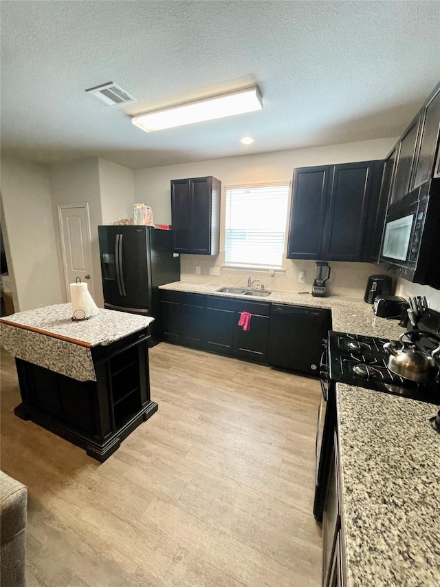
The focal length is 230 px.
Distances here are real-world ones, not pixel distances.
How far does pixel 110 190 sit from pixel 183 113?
2169 mm

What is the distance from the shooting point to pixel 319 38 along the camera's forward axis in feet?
4.60

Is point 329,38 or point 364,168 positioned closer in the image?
point 329,38

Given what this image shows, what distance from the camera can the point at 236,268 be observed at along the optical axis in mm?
3658

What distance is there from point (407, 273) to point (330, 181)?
1.69 metres

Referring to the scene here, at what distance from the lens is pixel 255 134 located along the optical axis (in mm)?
2684

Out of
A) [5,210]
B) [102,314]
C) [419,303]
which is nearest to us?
[419,303]

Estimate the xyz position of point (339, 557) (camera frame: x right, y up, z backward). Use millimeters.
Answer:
(356, -787, -698)

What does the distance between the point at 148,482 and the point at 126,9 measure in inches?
111

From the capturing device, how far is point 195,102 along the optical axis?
6.67 feet

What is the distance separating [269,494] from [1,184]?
4944 mm

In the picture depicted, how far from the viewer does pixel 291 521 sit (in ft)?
4.48

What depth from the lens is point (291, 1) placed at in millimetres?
1196

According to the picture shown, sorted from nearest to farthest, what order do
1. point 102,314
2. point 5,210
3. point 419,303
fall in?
point 419,303, point 102,314, point 5,210

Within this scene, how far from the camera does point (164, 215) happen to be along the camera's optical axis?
402cm

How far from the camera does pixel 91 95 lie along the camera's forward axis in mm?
2016

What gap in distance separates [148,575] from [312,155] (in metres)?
3.99

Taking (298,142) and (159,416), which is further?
(298,142)

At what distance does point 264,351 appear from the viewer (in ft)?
9.92

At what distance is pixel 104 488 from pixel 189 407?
0.89 metres

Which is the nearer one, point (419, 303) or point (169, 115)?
point (419, 303)

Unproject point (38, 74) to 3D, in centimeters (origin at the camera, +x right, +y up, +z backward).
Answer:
(-136, 164, -175)

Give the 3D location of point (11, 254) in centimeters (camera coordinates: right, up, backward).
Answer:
(-323, 61, -362)
